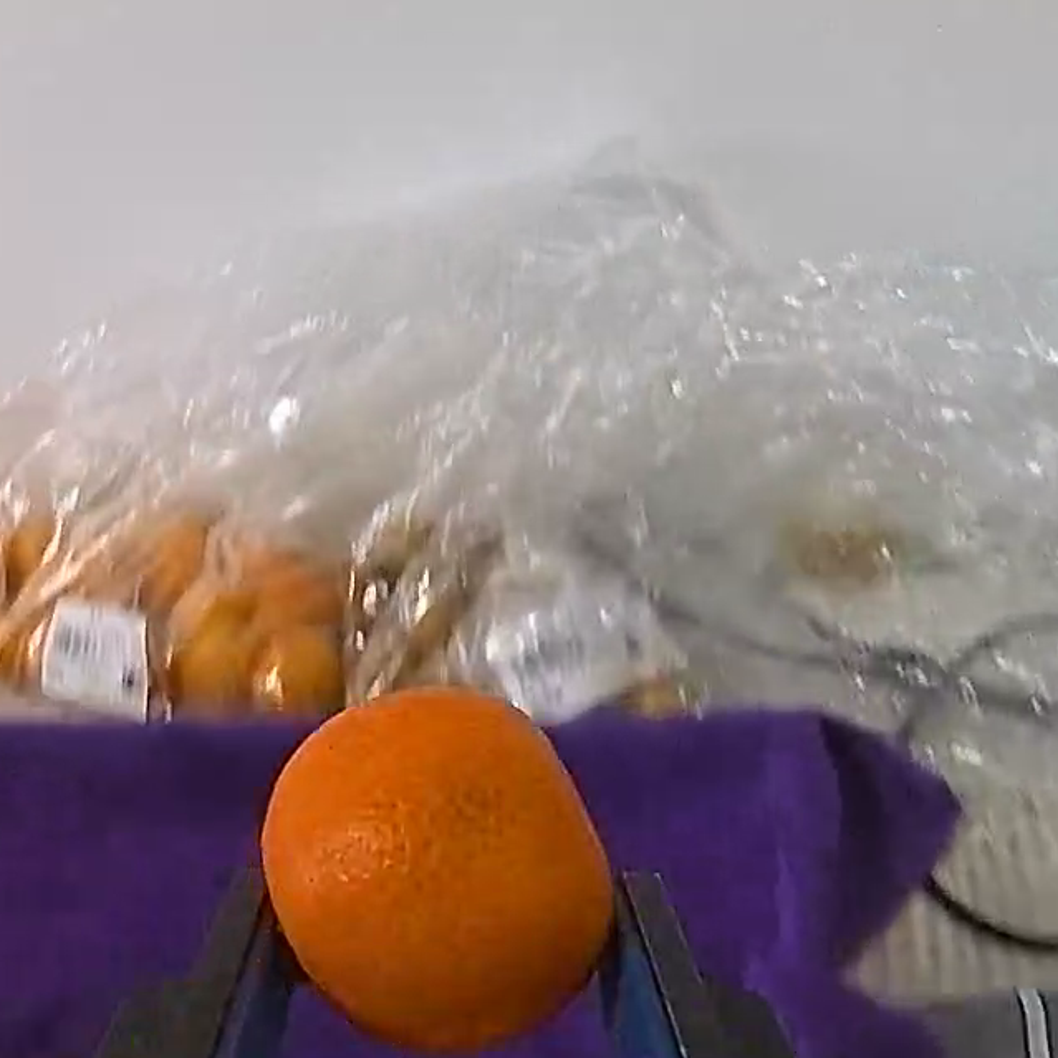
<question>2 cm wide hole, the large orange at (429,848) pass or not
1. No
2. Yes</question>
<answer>1. No</answer>
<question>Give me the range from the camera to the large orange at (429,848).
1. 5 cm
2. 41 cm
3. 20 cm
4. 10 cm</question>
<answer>4. 10 cm</answer>
